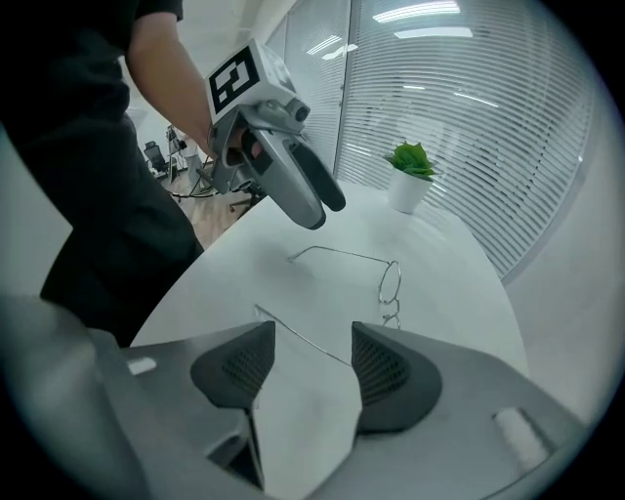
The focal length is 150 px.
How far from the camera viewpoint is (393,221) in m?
0.330

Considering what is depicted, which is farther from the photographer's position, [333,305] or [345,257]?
[345,257]

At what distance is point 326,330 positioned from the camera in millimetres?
155

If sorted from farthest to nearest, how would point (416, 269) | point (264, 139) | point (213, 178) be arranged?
point (416, 269) → point (213, 178) → point (264, 139)

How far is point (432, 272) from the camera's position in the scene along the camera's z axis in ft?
0.726

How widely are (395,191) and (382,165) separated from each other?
0.475m

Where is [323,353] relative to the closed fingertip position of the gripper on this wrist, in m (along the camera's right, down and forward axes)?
(0.019, 0.058, 0.031)

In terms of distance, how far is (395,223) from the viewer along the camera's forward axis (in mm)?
325

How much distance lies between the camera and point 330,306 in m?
0.177

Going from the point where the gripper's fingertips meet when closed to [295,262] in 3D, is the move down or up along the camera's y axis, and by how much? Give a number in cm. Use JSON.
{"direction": "up", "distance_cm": 3.1}

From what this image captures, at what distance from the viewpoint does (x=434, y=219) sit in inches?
14.25

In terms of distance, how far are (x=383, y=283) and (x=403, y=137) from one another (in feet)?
2.278

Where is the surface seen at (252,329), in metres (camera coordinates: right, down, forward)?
(-0.042, 0.056, 0.090)

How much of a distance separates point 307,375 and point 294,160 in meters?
0.207

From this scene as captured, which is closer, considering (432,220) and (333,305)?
(333,305)

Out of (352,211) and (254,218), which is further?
(352,211)

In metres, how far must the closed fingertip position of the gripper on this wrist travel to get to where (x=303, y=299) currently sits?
0.076

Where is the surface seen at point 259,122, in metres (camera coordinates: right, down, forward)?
(-0.044, -0.104, 0.097)

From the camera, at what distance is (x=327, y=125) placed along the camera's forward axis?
0.876 metres

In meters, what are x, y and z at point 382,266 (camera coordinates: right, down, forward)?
(0.114, 0.030, 0.228)

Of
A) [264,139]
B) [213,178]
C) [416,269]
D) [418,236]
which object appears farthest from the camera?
[418,236]

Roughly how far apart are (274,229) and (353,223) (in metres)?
0.163

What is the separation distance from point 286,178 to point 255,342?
12.2 centimetres

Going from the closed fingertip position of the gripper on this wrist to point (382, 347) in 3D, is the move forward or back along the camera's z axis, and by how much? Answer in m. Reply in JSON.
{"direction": "back", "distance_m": 0.039}

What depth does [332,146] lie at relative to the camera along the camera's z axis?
0.921 meters

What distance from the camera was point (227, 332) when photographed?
0.253 feet

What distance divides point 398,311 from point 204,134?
325 millimetres
